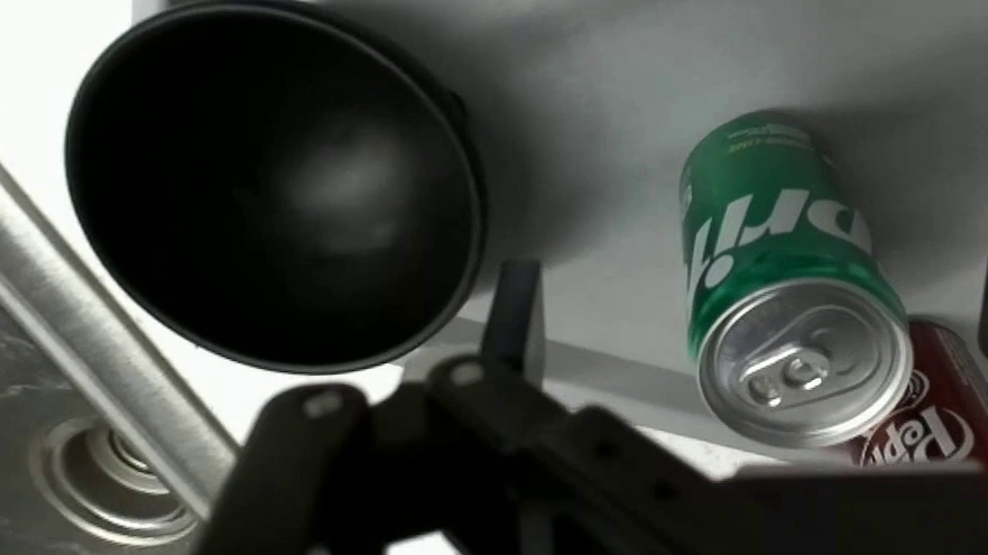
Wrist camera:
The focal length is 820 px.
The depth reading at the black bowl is 28 centimetres.
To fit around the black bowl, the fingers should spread 12 centimetres.
